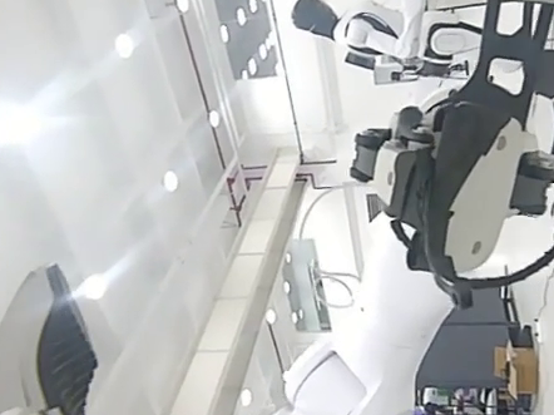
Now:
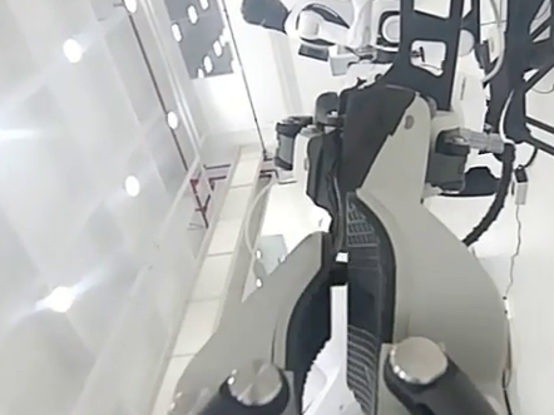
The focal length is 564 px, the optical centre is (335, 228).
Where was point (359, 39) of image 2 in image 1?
[407, 49]
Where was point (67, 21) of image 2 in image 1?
[120, 18]
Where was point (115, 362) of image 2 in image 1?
[142, 353]
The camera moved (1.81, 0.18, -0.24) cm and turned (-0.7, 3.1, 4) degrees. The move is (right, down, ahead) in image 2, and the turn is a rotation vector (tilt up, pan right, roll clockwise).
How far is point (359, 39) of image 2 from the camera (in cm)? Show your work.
In image 1: (407, 49)
Lens distortion: small
With the camera's turn undone = (407, 49) rotated by (0.7, -3.1, -4) degrees = (364, 39)
Parallax in x = 364 - 359 = 5 px, too small to triangulate
Depth by eye ≈ 275.2 cm
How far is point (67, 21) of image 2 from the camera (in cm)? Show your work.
In image 1: (120, 18)
Lens distortion: small
With the camera's turn undone = (120, 18) rotated by (0.7, -3.1, -4) degrees = (68, 22)
Parallax in x = 68 - 67 = 1 px, too small to triangulate
Depth by eye ≈ 560.4 cm
